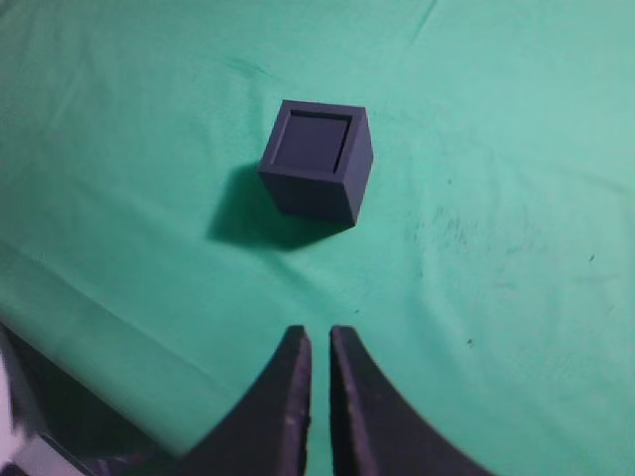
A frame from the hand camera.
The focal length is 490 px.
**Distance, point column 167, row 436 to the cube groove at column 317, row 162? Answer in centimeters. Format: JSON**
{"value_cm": 27.2}

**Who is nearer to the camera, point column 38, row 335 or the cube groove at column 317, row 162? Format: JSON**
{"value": "cube groove at column 317, row 162"}

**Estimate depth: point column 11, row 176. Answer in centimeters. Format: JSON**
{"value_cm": 60.4}

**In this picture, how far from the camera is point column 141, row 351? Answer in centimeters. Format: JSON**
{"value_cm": 46.4}

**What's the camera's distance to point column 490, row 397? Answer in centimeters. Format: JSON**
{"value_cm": 38.7}

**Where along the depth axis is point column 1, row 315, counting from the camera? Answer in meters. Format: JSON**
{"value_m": 0.515}

